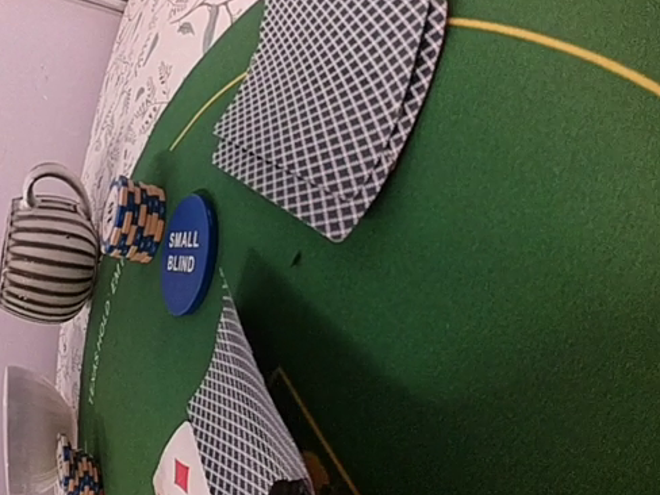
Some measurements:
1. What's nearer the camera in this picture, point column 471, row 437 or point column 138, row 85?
point column 471, row 437
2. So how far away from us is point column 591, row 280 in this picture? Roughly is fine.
about 6 centimetres
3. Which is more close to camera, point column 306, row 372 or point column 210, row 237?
point column 306, row 372
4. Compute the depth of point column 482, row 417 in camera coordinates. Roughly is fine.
about 7 centimetres
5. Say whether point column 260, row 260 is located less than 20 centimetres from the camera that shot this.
yes
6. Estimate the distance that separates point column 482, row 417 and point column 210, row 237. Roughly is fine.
about 11 centimetres
